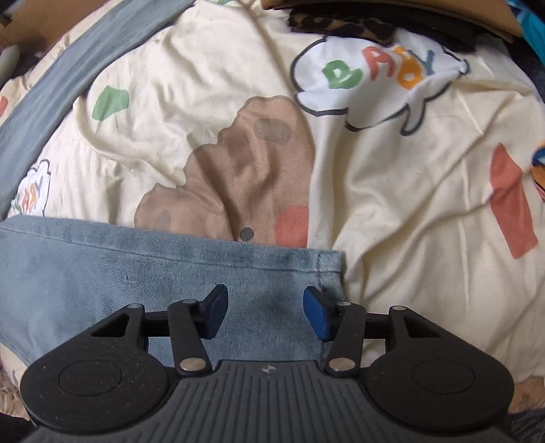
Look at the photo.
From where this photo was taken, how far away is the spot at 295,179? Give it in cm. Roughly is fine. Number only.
19
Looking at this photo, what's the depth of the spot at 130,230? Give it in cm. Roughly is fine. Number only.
19
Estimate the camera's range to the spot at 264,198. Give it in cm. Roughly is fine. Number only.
19
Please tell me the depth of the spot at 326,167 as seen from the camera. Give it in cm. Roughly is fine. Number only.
18
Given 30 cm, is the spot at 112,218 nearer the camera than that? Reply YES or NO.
YES
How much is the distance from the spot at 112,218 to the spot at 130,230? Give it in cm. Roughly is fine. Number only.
3
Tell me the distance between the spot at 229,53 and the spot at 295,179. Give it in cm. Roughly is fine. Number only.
15
